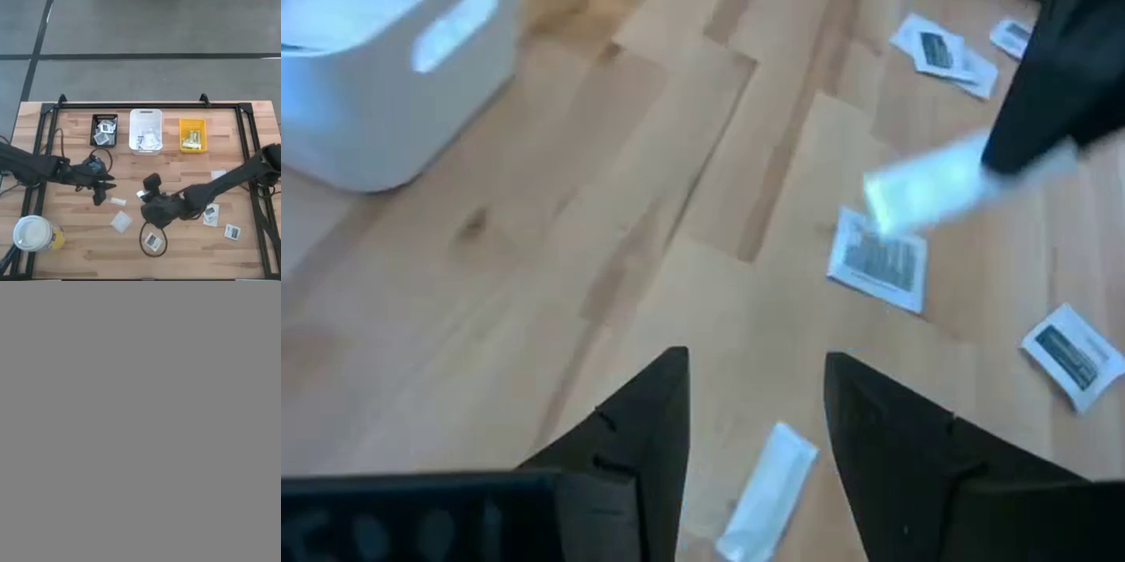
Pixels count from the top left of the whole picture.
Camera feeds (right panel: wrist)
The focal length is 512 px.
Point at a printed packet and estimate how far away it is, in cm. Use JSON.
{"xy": [881, 261], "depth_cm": 28.6}
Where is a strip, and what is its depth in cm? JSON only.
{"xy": [768, 487], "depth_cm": 21.1}
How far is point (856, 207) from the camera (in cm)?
30.2
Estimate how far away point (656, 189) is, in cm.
26.8
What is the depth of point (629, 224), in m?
0.254
